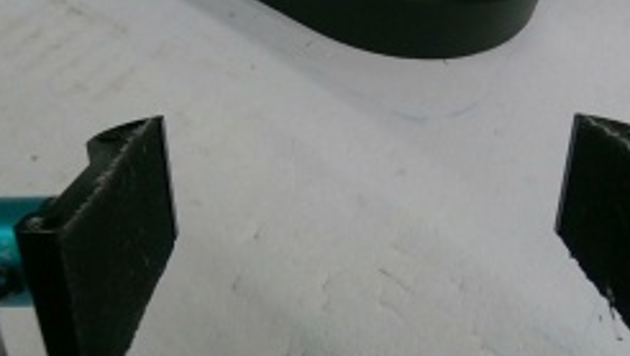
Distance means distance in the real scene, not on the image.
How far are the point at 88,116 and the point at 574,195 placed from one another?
170mm

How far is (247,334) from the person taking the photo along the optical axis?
164 mm

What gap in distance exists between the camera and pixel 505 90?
24.1 centimetres

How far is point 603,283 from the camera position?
96 millimetres

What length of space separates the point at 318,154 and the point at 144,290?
121 mm

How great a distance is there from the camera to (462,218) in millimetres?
197

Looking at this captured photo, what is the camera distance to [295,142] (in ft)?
0.689

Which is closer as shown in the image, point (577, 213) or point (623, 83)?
point (577, 213)

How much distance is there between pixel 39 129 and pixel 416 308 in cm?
14.5

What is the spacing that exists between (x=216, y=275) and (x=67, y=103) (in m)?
0.092

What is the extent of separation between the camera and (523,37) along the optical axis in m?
0.266

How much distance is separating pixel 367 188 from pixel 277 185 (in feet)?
0.106

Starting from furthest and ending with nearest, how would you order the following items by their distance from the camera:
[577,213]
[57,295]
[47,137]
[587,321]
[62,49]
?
[62,49]
[47,137]
[587,321]
[577,213]
[57,295]

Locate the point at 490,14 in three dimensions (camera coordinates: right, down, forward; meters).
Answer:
(0.074, -0.070, 0.235)

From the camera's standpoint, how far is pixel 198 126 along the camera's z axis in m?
0.209

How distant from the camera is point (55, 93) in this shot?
212mm

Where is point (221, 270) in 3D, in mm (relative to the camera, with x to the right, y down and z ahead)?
(-29, 29, 175)

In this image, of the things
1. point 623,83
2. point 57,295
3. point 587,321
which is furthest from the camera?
point 623,83

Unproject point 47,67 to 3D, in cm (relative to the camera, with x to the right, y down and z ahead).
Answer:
(-10.5, -4.3, 21.9)

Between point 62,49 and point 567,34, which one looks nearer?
point 62,49

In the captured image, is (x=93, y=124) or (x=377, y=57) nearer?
(x=93, y=124)

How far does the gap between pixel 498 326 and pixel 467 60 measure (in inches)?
4.98

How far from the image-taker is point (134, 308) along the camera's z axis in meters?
0.090
